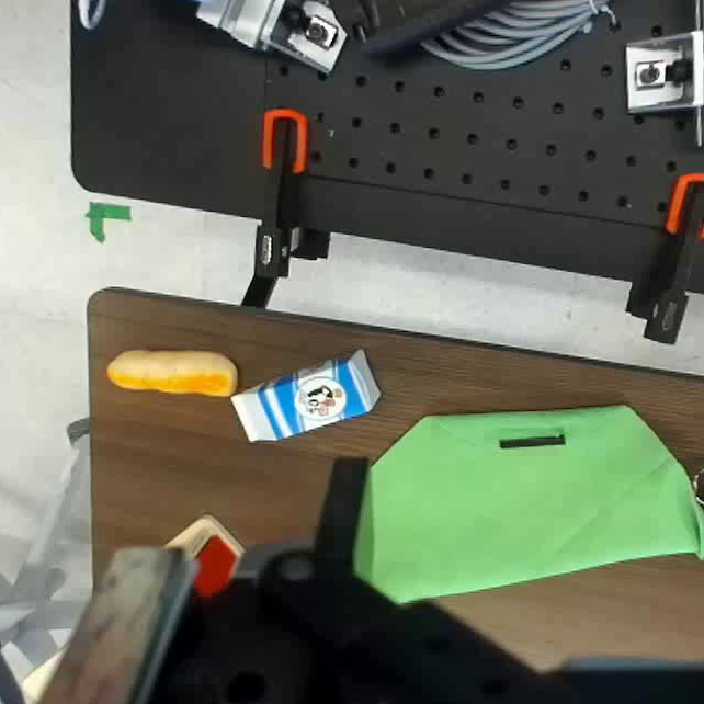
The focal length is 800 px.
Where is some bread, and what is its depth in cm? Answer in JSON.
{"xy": [171, 373], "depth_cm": 61.6}
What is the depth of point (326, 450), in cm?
64.5
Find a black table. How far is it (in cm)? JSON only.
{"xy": [469, 196], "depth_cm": 53.4}
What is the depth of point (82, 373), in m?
1.420
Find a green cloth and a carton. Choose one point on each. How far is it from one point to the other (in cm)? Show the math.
Green cloth: pixel (524, 504), depth: about 63.3 cm
Carton: pixel (306, 396), depth: about 60.3 cm
Gap in the image plane: about 18.7 cm
Depth gap = 63.3 - 60.3 = 3.0 cm
Total distance = sqrt(gap in the image plane^2 + depth gap^2) = sqrt(18.7^2 + 3.0^2) = 18.9 cm
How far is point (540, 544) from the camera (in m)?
0.637
